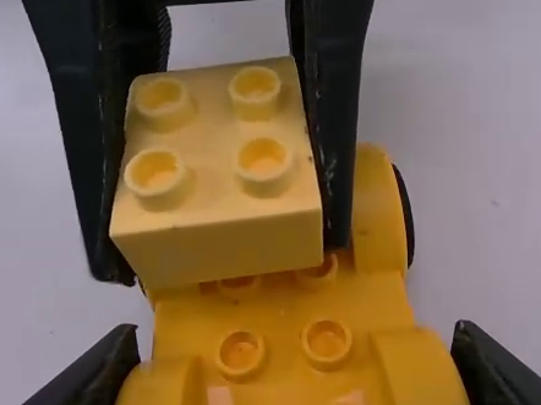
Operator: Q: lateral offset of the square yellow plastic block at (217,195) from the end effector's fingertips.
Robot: Left by 1.3 centimeters
